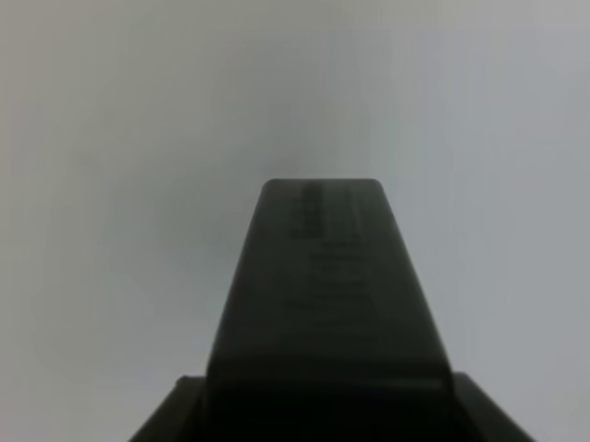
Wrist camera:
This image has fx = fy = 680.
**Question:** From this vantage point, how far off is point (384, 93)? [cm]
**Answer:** 23.6 cm

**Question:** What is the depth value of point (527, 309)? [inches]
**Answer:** 10.0 in

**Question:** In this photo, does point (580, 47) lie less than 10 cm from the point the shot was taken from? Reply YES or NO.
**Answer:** NO

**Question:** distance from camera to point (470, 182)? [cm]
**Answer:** 24.3 cm

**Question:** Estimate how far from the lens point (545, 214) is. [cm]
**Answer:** 24.5 cm

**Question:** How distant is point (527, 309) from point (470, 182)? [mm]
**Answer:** 53 mm

